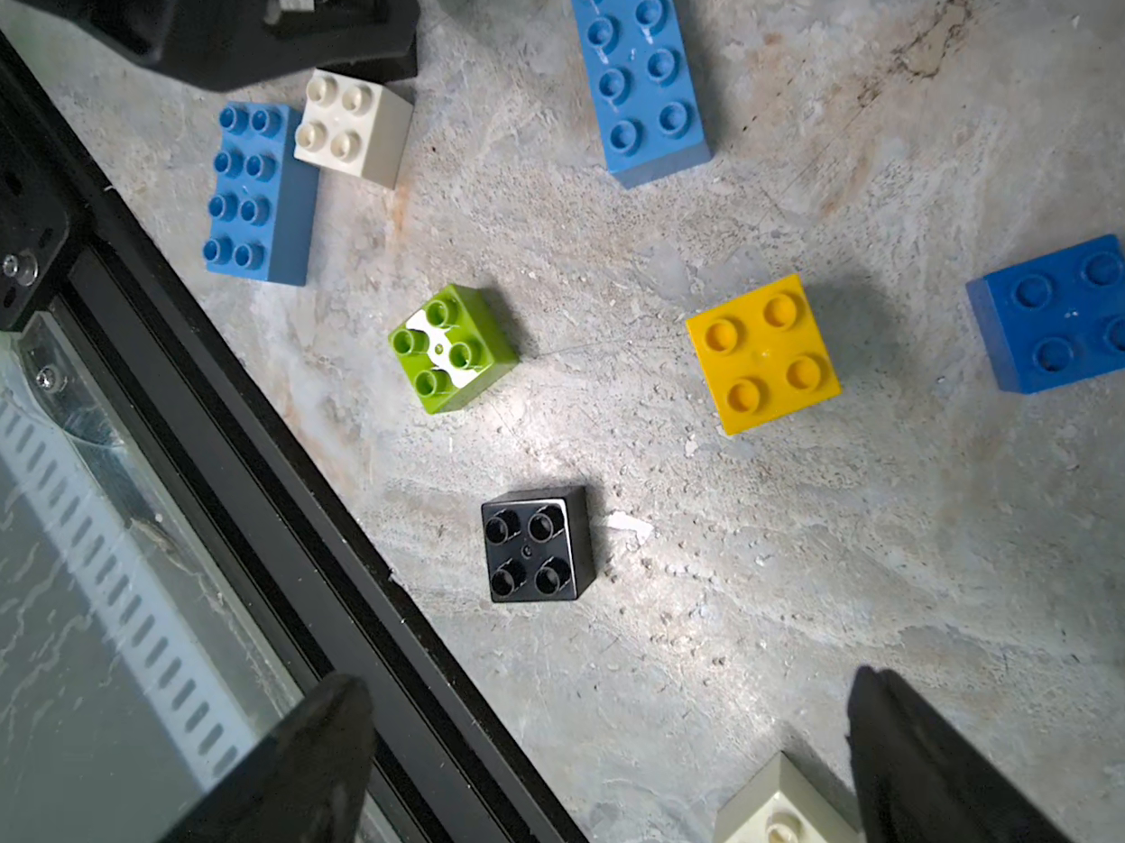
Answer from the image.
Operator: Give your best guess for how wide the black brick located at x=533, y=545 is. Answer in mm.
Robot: 35 millimeters
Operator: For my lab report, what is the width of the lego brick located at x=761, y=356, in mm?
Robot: 31 millimeters
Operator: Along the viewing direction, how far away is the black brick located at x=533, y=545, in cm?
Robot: 19.9 centimeters
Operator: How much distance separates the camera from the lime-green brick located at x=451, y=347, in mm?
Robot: 202 millimeters
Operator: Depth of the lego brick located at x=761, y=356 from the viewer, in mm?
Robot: 158 millimeters
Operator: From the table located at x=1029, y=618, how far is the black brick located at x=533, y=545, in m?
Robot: 0.148 meters
